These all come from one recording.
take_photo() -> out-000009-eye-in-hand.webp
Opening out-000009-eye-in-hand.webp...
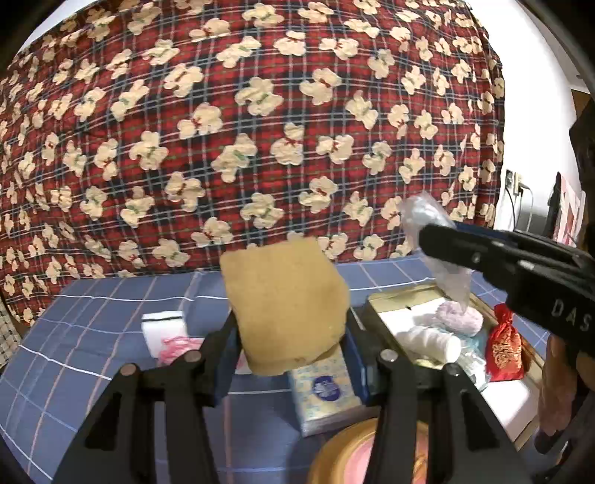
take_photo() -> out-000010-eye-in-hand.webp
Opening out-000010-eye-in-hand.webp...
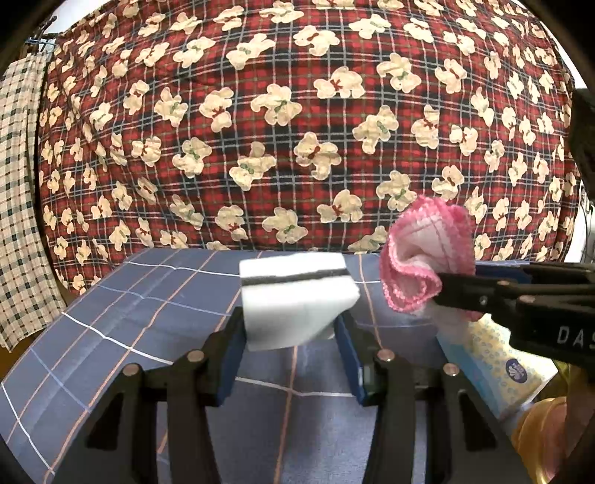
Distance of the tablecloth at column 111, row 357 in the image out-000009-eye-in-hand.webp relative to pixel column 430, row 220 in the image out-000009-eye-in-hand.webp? about 0.382 m
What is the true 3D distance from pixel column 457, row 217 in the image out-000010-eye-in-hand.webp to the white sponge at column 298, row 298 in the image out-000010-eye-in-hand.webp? about 0.090 m
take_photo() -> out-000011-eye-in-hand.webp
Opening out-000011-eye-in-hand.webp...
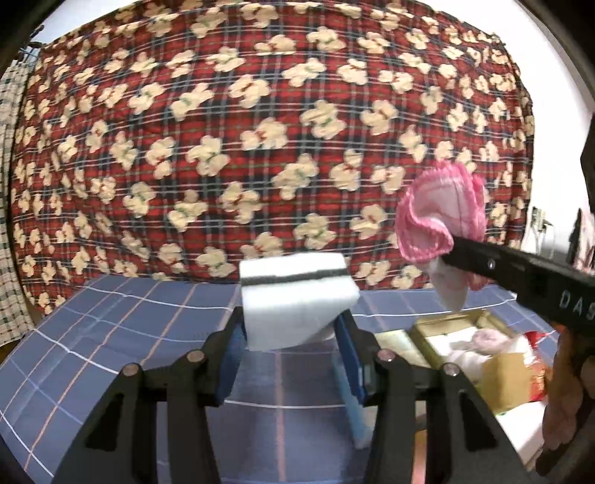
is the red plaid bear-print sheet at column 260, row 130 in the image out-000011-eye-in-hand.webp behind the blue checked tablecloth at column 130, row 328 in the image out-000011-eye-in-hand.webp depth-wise yes
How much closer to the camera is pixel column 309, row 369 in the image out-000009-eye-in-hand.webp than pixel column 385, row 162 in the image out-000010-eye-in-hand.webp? 0.133 m
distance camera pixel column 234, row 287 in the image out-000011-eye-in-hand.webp about 0.445 m
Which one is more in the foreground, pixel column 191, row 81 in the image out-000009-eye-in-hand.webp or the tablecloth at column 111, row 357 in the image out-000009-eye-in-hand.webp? the tablecloth at column 111, row 357 in the image out-000009-eye-in-hand.webp
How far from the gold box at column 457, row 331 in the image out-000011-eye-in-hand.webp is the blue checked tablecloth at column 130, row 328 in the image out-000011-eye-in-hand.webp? about 0.554 m
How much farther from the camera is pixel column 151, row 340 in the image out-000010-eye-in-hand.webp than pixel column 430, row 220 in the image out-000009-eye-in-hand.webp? 0.094 m
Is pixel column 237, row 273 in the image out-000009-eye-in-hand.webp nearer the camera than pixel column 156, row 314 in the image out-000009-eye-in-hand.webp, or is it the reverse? pixel column 237, row 273 in the image out-000009-eye-in-hand.webp
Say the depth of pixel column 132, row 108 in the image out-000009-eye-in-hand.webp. about 0.260 m
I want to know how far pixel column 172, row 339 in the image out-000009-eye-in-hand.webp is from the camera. about 0.211 m
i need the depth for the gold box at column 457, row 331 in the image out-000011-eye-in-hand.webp about 0.309 m
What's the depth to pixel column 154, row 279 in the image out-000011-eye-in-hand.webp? about 0.443 m
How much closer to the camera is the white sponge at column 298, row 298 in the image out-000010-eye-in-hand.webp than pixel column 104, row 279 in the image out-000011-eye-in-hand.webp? 0.309 m
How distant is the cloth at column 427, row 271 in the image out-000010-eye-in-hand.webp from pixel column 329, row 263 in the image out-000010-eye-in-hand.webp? about 0.054 m
